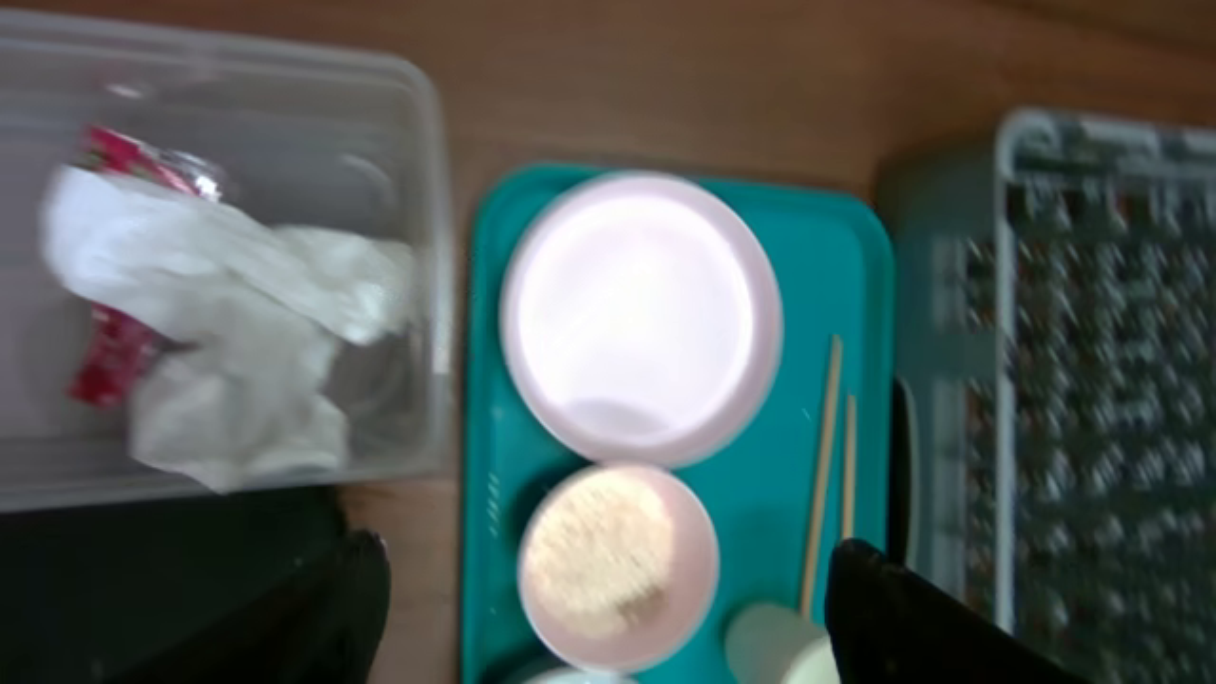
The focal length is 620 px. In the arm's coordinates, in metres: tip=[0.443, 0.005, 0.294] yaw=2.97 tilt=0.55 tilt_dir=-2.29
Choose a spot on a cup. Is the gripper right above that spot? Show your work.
Cup: pixel (779, 646)
Spot straight below the gripper: (458, 399)
Offset right in the picture ~ 0.190 m
Offset up in the picture ~ -0.150 m
Picture right, in the arm's axes = (cos(yaw), sin(yaw)) = (cos(2.97), sin(2.97)) = (-0.985, 0.171)
Picture up, in the arm's axes = (-sin(yaw), cos(yaw)) = (-0.171, -0.985)
Move = offset right * picture right + offset up * picture up = 0.190 * (-0.985, 0.171) + (-0.150) * (-0.171, -0.985) = (-0.162, 0.180) m
New position = tip + move = (0.443, 0.005) + (-0.162, 0.180) = (0.281, 0.185) m
Length of the move = sqrt((-0.162)**2 + 0.180**2) = 0.242 m
Lined up (within 0.02 m)? 0.242 >= 0.02, so no
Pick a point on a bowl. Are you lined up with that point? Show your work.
Bowl: pixel (622, 637)
Spot straight below the gripper: (458, 399)
Offset right in the picture ~ 0.097 m
Offset up in the picture ~ -0.145 m
Picture right, in the arm's axes = (cos(yaw), sin(yaw)) = (cos(2.97), sin(2.97)) = (-0.985, 0.171)
Picture up, in the arm's axes = (-sin(yaw), cos(yaw)) = (-0.171, -0.985)
Move = offset right * picture right + offset up * picture up = 0.097 * (-0.985, 0.171) + (-0.145) * (-0.171, -0.985) = (-0.071, 0.159) m
New position = tip + move = (0.443, 0.005) + (-0.071, 0.159) = (0.372, 0.164) m
Length of the move = sqrt((-0.071)**2 + 0.159**2) = 0.174 m
Lined up (within 0.02 m)? 0.174 >= 0.02, so no
